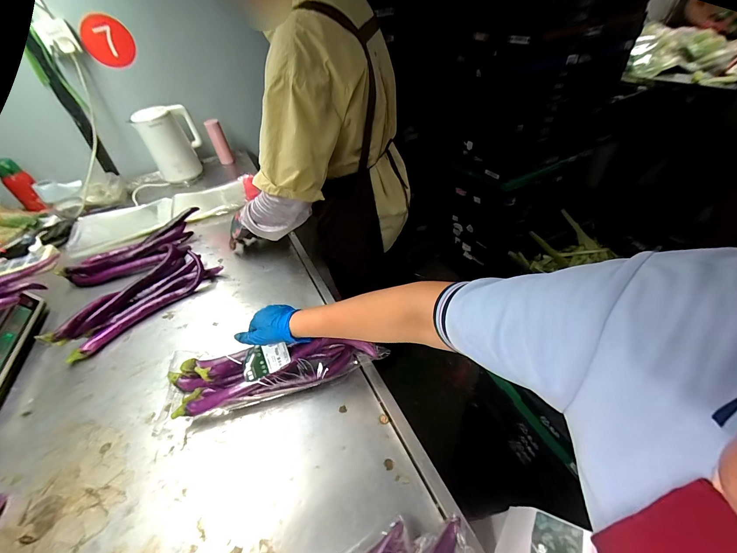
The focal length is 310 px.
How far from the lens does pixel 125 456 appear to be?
0.514m

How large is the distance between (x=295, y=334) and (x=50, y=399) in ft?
1.782

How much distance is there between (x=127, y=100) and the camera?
1237 mm

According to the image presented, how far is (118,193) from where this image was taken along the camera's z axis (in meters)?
1.177

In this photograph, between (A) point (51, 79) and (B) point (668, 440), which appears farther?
(A) point (51, 79)

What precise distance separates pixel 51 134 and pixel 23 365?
3.007 feet

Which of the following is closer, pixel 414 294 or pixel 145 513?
pixel 414 294

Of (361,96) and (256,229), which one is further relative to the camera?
(256,229)

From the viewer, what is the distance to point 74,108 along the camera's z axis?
110.9 centimetres

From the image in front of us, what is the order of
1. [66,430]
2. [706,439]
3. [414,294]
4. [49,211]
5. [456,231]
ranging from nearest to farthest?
[706,439] → [414,294] → [66,430] → [49,211] → [456,231]

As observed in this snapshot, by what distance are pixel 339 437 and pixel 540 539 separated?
0.298 meters

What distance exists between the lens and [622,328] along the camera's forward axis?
0.202 metres

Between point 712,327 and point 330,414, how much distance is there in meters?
0.491

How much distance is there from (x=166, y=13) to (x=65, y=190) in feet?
2.260

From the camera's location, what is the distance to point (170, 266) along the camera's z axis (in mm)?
848

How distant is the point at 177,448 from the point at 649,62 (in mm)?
2185

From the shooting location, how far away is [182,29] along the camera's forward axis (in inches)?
42.98

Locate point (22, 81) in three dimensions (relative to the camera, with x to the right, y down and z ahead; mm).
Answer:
(-1120, -633, 1016)

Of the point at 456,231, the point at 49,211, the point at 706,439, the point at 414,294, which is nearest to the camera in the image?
the point at 706,439

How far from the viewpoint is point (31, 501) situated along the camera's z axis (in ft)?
1.568

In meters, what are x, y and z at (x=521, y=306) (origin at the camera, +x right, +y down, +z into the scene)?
(0.132, 0.026, 0.270)

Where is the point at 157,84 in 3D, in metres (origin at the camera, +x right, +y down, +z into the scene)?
(-0.832, -0.758, 1.236)

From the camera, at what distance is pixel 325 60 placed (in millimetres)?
558
